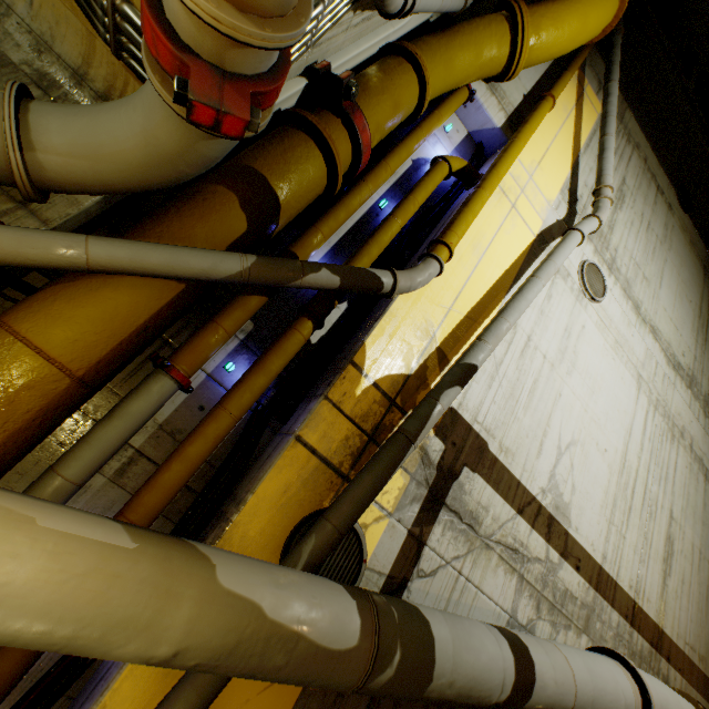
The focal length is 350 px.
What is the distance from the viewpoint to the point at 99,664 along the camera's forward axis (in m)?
2.61

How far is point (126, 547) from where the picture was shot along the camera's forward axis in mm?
1559

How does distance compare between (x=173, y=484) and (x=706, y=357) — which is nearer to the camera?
(x=173, y=484)

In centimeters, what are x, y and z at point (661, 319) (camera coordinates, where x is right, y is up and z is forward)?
(689, 78, 794)

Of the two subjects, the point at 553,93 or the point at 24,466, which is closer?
the point at 24,466

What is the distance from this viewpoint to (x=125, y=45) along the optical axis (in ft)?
7.55

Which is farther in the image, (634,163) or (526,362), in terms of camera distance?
(634,163)

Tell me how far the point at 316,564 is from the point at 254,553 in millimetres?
564

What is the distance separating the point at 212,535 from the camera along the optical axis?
2852mm

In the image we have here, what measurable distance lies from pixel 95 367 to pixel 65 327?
31cm

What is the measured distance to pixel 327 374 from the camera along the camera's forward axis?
149 inches

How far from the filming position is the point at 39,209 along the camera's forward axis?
2535 mm

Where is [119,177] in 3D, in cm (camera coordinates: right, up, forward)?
(-145, 109, 218)

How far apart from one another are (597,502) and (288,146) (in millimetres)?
6413

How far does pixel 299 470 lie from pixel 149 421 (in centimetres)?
136

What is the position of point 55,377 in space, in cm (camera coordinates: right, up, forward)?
(-190, -14, 225)

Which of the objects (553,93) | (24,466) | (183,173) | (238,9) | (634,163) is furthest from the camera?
(634,163)

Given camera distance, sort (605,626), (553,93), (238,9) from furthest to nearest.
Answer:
(553,93), (605,626), (238,9)

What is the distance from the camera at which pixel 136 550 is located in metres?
1.58

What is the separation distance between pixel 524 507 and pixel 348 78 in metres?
5.34

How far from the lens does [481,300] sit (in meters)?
4.86

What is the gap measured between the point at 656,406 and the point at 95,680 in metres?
9.12

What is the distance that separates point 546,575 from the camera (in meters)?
4.55
